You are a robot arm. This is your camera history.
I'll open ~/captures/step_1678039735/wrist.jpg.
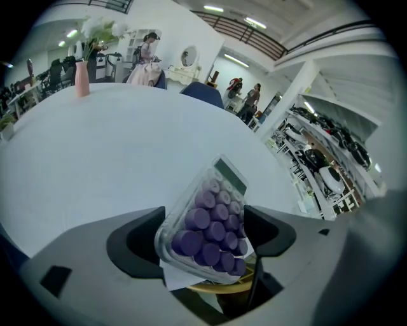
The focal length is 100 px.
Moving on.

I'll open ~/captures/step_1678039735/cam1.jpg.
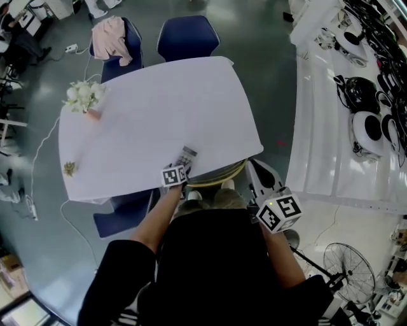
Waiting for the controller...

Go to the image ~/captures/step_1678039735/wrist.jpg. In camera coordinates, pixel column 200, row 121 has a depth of thirty-three centimetres.
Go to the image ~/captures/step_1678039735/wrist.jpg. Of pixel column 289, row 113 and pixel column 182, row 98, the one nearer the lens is pixel column 182, row 98.
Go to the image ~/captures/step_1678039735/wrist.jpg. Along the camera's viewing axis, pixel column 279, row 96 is three hundred fifty-seven centimetres out.
